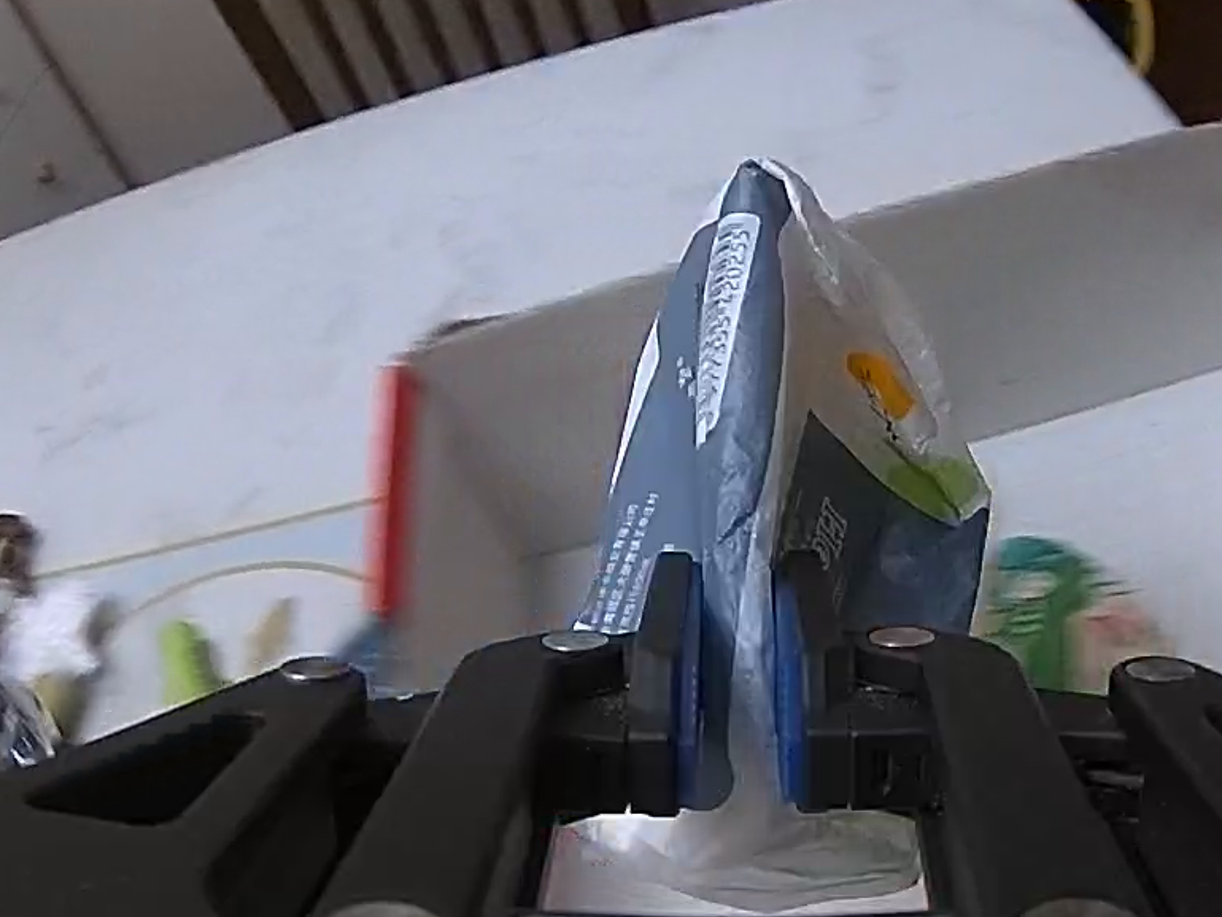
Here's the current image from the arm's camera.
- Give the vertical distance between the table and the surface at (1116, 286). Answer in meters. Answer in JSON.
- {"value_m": 0.056}
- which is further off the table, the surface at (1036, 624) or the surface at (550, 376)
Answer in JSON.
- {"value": "surface at (550, 376)"}
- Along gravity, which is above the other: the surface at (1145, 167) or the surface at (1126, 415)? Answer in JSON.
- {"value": "surface at (1145, 167)"}
